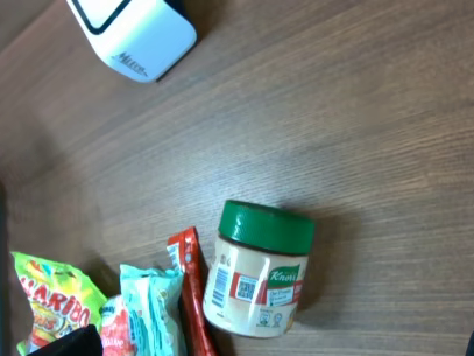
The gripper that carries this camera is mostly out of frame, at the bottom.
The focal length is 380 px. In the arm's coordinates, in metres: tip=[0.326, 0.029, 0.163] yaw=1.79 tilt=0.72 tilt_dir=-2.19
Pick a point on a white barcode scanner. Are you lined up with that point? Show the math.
White barcode scanner: pixel (140, 33)
Where the gripper would land if lowered vertically: (420, 282)
Offset right in the picture ≈ -0.228 m
Offset up in the picture ≈ 0.213 m
Picture right, in the arm's axes = (cos(yaw), sin(yaw)) = (cos(1.79), sin(1.79)) = (-0.217, 0.976)
Picture up, in the arm's axes = (-sin(yaw), cos(yaw)) = (-0.976, -0.217)
Move = offset right × picture right + offset up × picture up = -0.228 × (-0.217, 0.976) + 0.213 × (-0.976, -0.217) = (-0.158, -0.269) m
New position = tip + move = (0.326, 0.029) + (-0.158, -0.269) = (0.168, -0.240) m
Distance to move = √((-0.158)² + (-0.269)²) = 0.312 m
Lined up (within 0.02 m)? 0.312 ≥ 0.02, so no
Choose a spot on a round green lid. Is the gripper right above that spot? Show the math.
Round green lid: pixel (267, 228)
Where the gripper would land if lowered vertically: (420, 282)
Offset right in the picture ≈ -0.080 m
Offset up in the picture ≈ 0.034 m
Picture right, in the arm's axes = (cos(yaw), sin(yaw)) = (cos(1.79), sin(1.79)) = (-0.217, 0.976)
Picture up, in the arm's axes = (-sin(yaw), cos(yaw)) = (-0.976, -0.217)
Move = offset right × picture right + offset up × picture up = -0.080 × (-0.217, 0.976) + 0.034 × (-0.976, -0.217) = (-0.016, -0.085) m
New position = tip + move = (0.326, 0.029) + (-0.016, -0.085) = (0.310, -0.056) m
Distance to move = √((-0.016)² + (-0.085)²) = 0.086 m
Lined up (within 0.02 m)? 0.086 ≥ 0.02, so no
